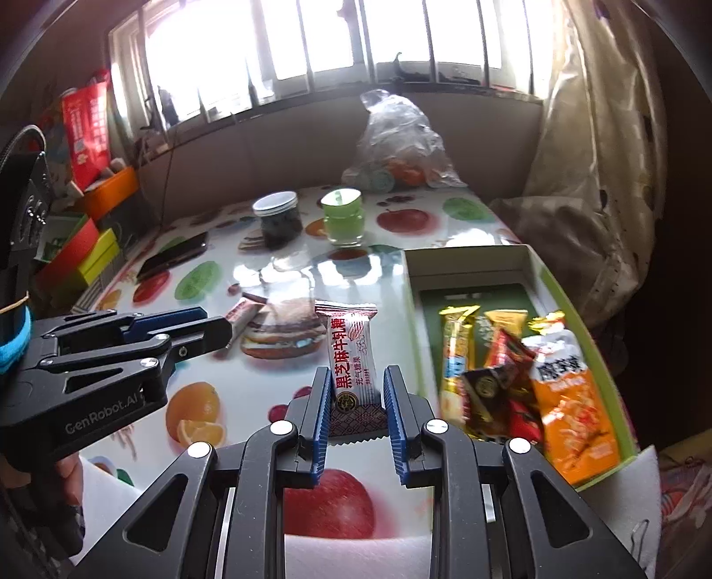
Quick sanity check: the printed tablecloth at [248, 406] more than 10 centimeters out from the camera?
Yes
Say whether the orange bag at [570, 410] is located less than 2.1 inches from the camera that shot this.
No
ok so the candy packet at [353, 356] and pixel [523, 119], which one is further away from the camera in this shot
Pixel [523, 119]
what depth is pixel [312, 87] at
~48 centimeters
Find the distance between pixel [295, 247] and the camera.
~39 centimeters
